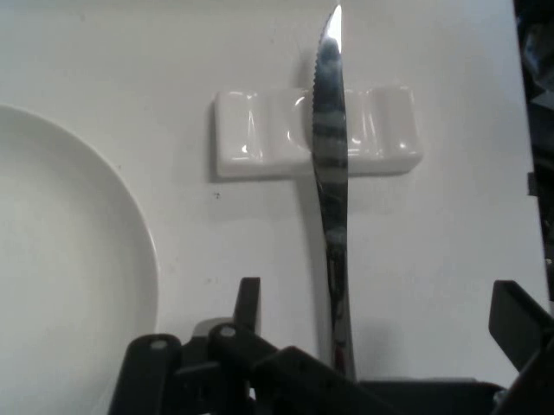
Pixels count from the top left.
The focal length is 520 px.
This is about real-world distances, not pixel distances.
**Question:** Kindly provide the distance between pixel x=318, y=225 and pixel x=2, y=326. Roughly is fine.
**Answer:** About 16 centimeters.

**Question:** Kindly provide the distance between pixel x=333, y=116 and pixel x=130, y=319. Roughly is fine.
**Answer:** About 14 centimeters.

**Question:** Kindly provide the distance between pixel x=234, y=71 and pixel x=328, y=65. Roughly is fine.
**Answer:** About 5 centimeters.

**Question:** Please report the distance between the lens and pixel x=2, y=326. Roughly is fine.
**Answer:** Roughly 25 centimeters.

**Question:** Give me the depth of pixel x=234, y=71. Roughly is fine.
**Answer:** 28 centimeters.

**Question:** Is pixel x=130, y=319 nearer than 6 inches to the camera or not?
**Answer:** No.

